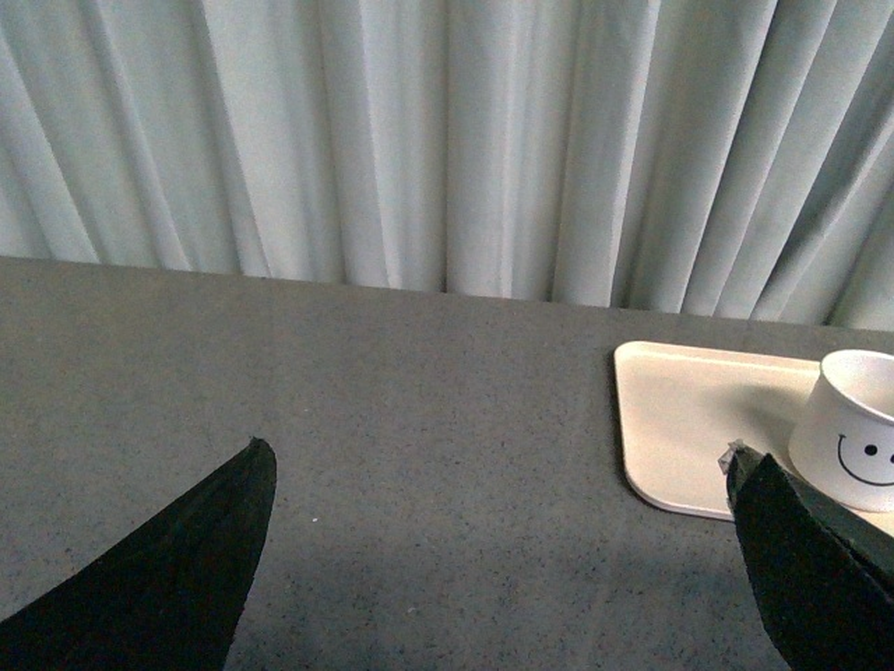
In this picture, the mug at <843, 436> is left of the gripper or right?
right

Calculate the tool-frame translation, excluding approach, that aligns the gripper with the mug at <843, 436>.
right by 25.5 centimeters / down by 16.7 centimeters

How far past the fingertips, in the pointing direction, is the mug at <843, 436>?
around 20.9 centimeters

